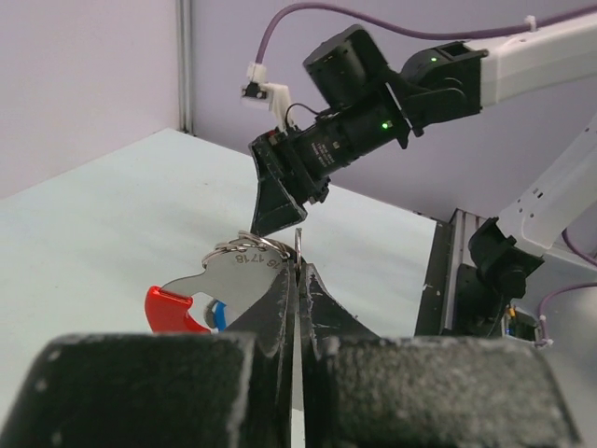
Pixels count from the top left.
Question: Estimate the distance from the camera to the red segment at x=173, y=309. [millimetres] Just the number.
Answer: 171

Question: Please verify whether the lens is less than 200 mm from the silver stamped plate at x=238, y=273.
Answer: yes

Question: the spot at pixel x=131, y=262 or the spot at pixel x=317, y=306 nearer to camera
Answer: spot at pixel x=317, y=306

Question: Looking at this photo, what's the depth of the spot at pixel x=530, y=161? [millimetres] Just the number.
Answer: 725

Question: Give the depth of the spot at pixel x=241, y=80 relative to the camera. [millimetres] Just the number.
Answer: 880

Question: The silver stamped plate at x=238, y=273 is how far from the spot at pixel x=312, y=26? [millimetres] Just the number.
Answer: 750

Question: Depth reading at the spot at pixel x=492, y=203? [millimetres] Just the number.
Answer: 793

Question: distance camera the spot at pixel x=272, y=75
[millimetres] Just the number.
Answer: 844

